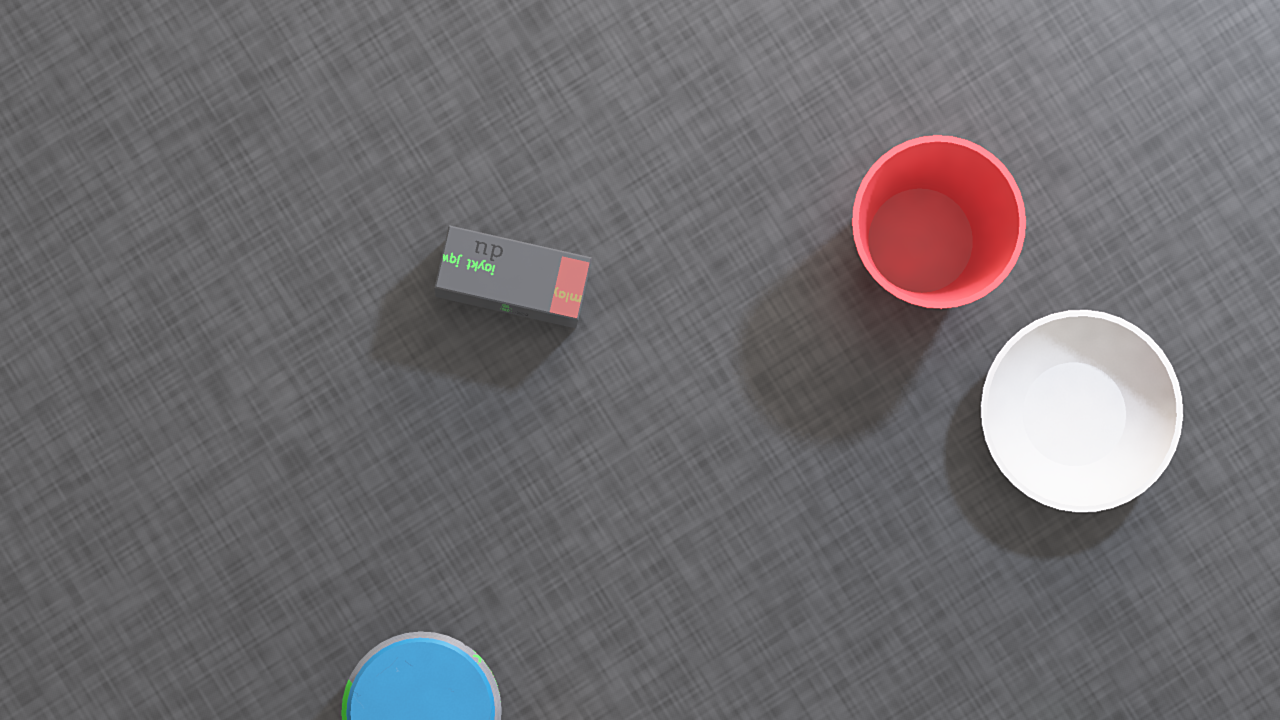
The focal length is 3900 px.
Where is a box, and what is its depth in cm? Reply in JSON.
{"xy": [512, 276], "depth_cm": 193.2}
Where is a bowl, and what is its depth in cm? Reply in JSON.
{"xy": [1082, 411], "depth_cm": 198.2}
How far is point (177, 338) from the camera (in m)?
1.972
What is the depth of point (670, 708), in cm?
196.6
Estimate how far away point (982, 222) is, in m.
1.966
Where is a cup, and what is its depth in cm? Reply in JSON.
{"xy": [939, 221], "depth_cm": 198.7}
